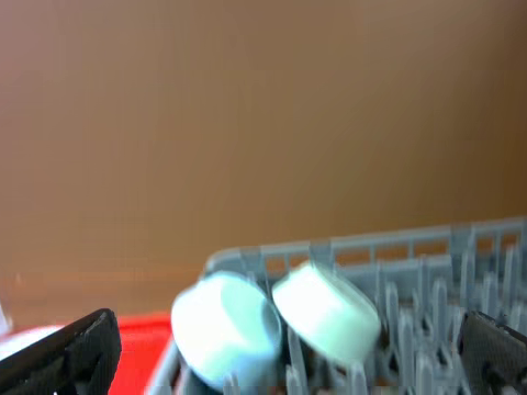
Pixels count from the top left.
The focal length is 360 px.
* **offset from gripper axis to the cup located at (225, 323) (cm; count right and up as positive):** (-6, -17)
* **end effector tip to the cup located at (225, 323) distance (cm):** 25
